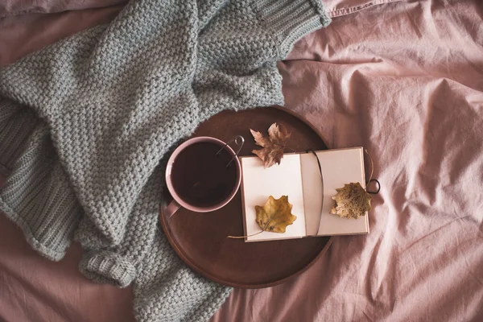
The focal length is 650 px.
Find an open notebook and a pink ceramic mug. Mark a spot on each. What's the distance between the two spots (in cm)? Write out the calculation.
Open notebook: pixel (303, 192), depth ≈ 93.9 cm
Pink ceramic mug: pixel (176, 196), depth ≈ 89.7 cm
Difference in the image plane ≈ 17.8 cm
Depth difference = 93.9 - 89.7 = 4.2 cm
Distance = √(difference in the image plane² + depth difference²) = √(17.8² + 4.2²) = 18.3 cm
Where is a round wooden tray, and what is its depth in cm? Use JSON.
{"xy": [229, 219], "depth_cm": 92.8}
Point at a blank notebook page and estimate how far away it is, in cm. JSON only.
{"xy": [336, 179], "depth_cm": 93.7}
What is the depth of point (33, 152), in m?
0.92
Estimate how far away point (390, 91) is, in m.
0.96
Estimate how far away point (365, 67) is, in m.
0.98
